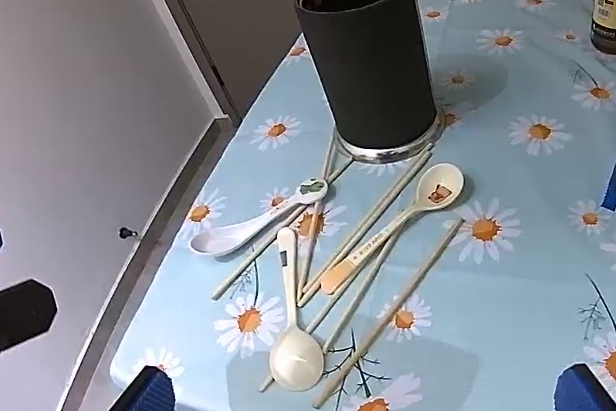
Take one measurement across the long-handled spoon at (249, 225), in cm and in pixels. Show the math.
Real size: about 14.0 cm
Edge pixels: (194, 252), (328, 188)
Size in pixels = sqrt((328 - 194)^2 + (252 - 188)^2) = 148 px
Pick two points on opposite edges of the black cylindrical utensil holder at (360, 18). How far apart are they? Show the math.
Real size: about 9.8 cm
Edge pixels: (318, 76), (425, 54)
Size in pixels = sqrt((425 - 318)^2 + (76 - 54)^2) = 109 px
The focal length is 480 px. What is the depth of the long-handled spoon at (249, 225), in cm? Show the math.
Distance from the camera = focal length * real size / size in pixels = 480 * 14.0 / 148 = 45.4 cm
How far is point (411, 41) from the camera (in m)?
0.386
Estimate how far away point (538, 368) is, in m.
0.306
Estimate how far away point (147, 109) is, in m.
1.706
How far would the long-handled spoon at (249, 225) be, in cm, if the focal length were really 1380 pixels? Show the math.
Distance from the camera = focal length * real size / size in pixels = 1380 * 14.0 / 148 = 130.5 cm
